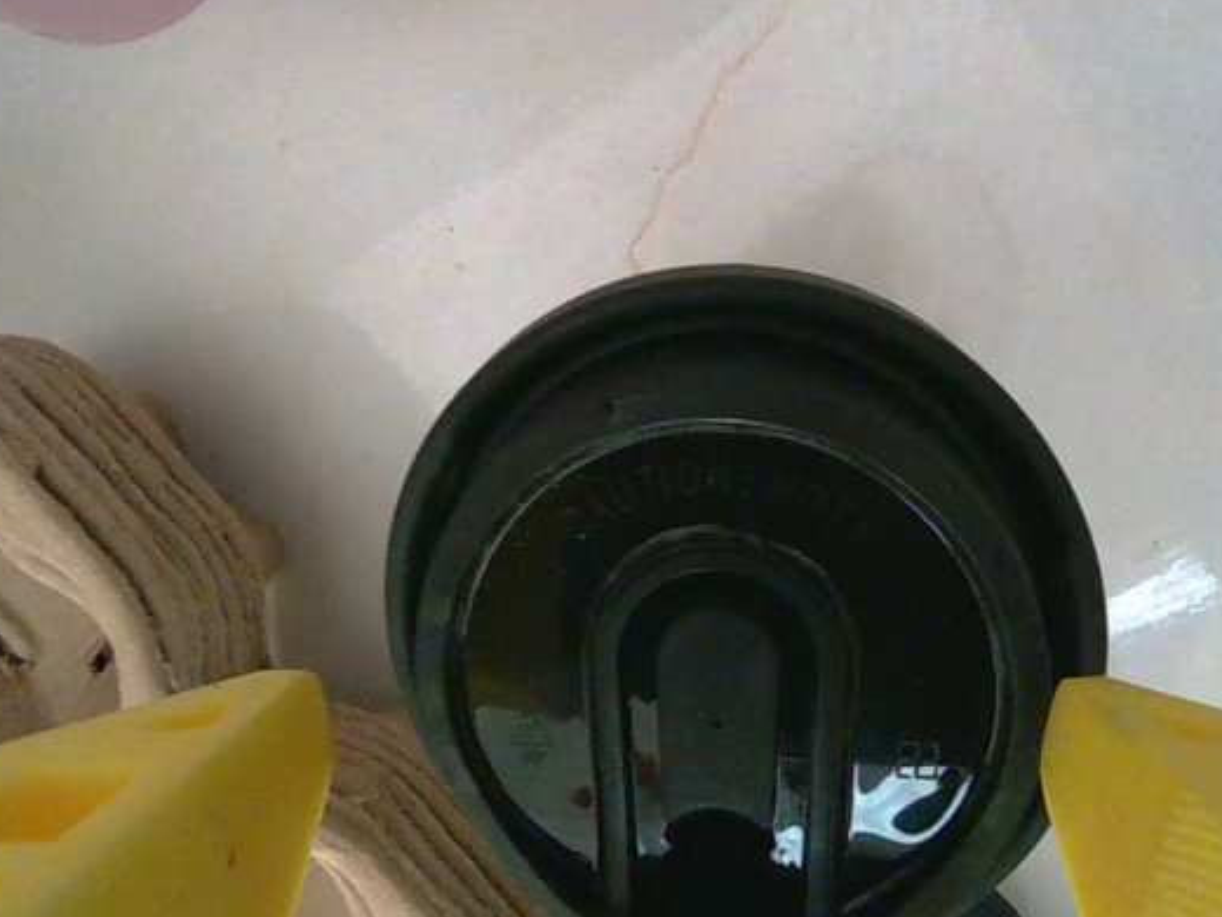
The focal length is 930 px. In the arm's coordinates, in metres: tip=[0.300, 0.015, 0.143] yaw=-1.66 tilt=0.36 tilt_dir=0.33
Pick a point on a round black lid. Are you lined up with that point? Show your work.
Round black lid: at (739, 626)
Going straight down, the gripper lands at: (694, 697)
Error right in the picture ~ 0.004 m
Error up in the picture ~ 0.008 m
Picture right, in the arm's axes = (cos(yaw), sin(yaw)) = (cos(-1.66), sin(-1.66)) = (-0.089, -0.996)
Picture up, in the arm's axes = (-sin(yaw), cos(yaw)) = (0.996, -0.089)
Move = error right * picture right + error up * picture up = 0.004 * (-0.089, -0.996) + 0.008 * (0.996, -0.089) = (0.008, -0.005) m
New position = tip + move = (0.300, 0.015) + (0.008, -0.005) = (0.308, 0.010) m
Length of the move = sqrt(0.008**2 + (-0.005)**2) = 0.009 m
Lined up (within 0.02 m)? 0.009 < 0.02, so yes
